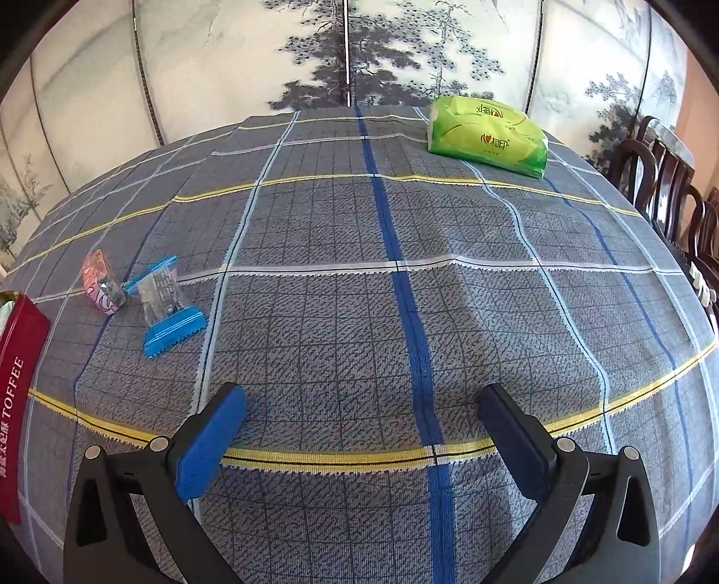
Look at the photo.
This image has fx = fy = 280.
Does pixel (171, 149) appear closer to the camera than pixel (391, 264) in this picture?
Nope.
Looking at this photo, what's the depth of pixel (435, 300)? Report lengths in millimetres. Just the number.
144
Say the depth of pixel (229, 157). Report lengths in millimetres. Just the number.
277
